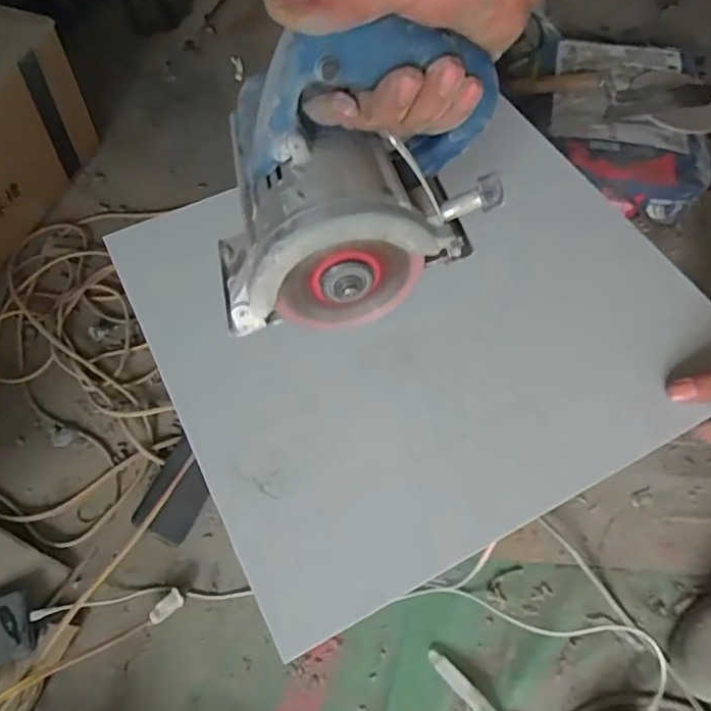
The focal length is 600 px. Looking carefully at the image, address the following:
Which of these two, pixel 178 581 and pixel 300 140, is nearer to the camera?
pixel 300 140

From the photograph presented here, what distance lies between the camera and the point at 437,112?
0.340 meters

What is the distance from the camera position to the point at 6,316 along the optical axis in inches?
36.35

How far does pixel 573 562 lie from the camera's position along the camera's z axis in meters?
0.817

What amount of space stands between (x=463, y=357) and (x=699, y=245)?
2.564ft

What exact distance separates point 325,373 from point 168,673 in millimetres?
483

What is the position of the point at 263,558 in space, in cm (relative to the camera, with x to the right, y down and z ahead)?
(-6.5, 14.3, 42.6)

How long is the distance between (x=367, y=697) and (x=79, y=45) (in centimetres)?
126.7

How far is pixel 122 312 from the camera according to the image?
3.155 ft

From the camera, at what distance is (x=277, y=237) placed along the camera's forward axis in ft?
1.103

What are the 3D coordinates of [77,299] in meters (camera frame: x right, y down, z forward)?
(-0.455, -0.092, 0.950)

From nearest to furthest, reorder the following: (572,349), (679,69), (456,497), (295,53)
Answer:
(295,53) → (456,497) → (572,349) → (679,69)

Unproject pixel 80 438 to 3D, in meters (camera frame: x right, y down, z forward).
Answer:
(-0.402, 0.120, 0.856)

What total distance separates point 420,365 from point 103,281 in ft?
2.248

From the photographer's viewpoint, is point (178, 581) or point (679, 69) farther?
point (679, 69)

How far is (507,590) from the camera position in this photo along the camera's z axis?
0.798m

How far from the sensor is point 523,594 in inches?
31.24

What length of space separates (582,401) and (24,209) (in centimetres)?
93.6

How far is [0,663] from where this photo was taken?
27.29 inches

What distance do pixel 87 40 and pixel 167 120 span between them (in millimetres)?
243

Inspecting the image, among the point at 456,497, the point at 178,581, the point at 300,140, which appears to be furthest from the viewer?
the point at 178,581

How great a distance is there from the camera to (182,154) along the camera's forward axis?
1.136 m

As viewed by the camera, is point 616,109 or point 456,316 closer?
point 456,316
